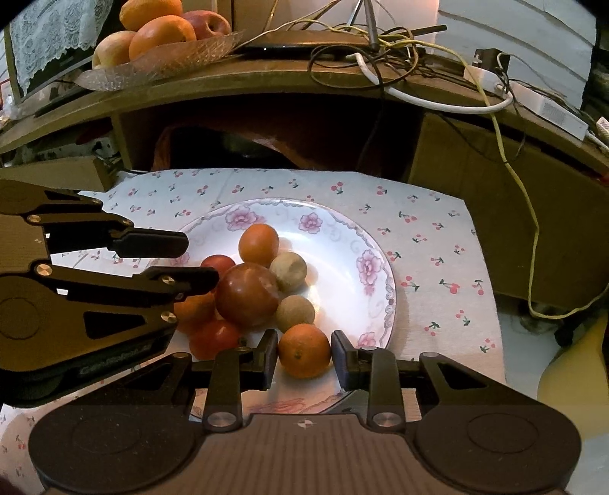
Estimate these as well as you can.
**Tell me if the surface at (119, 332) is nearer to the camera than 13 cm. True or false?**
true

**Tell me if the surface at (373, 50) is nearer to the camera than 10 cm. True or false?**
false

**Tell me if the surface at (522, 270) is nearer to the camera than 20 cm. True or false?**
false

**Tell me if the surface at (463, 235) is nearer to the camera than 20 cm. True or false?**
false

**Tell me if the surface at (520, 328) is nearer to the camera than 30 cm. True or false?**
false

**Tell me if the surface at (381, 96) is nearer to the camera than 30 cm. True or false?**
true

